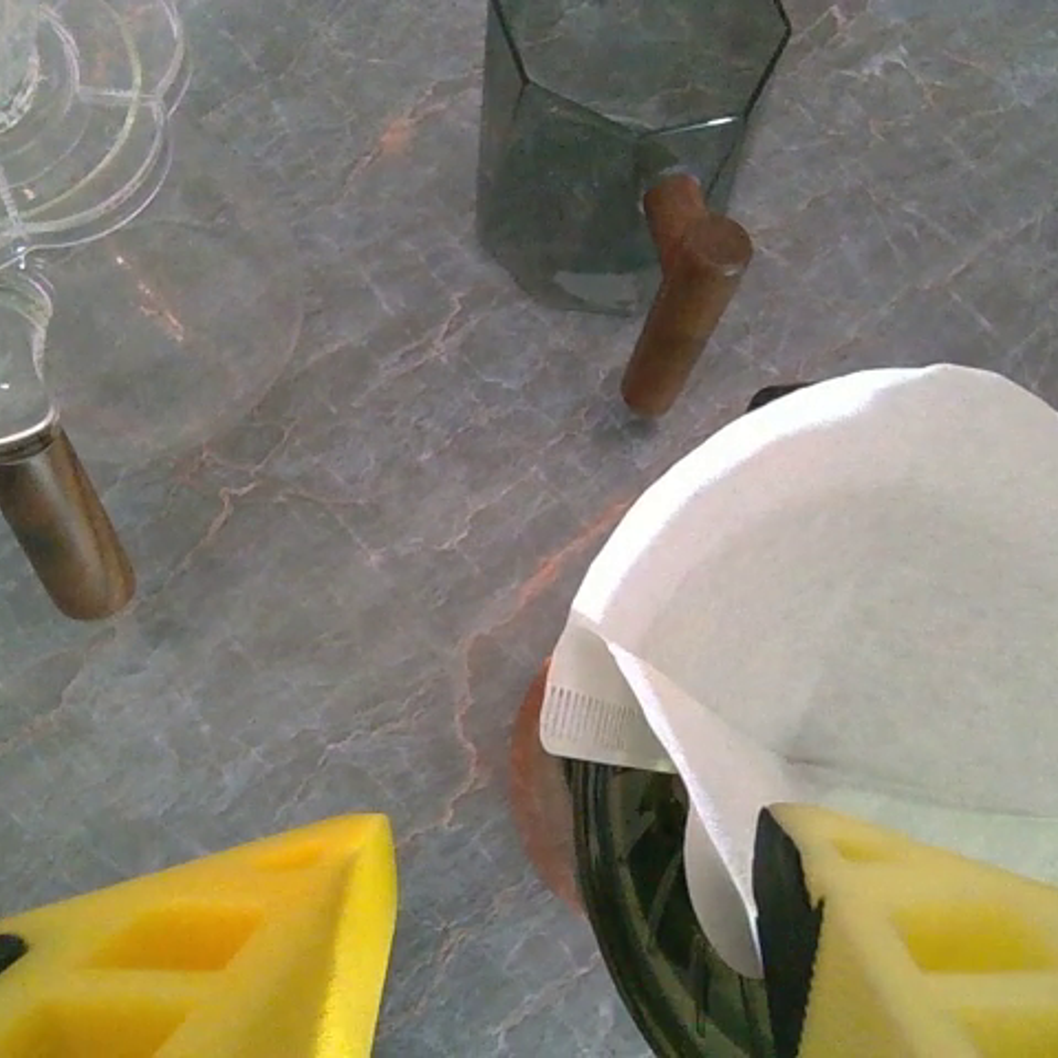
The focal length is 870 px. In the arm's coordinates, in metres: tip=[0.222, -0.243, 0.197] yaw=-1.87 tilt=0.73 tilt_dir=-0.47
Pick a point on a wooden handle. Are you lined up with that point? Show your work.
Wooden handle: pixel (702, 247)
Where the gripper would land if it went straight down: (495, 800)
Error right in the picture ≈ 0.048 m
Error up in the picture ≈ 0.137 m
Picture right, in the arm's axes = (cos(yaw), sin(yaw)) = (cos(-1.87), sin(-1.87)) = (-0.295, -0.956)
Picture up, in the arm's axes = (-sin(yaw), cos(yaw)) = (0.956, -0.295)
Move = error right × picture right + error up × picture up = 0.048 × (-0.295, -0.956) + 0.137 × (0.956, -0.295) = (0.117, -0.086) m
Goal = tip + move = (0.222, -0.243) + (0.117, -0.086) = (0.339, -0.329) m
Distance to move = √(0.117² + (-0.086)²) = 0.145 m
Lined up (within 0.02 m)? 0.145 ≥ 0.02, so no
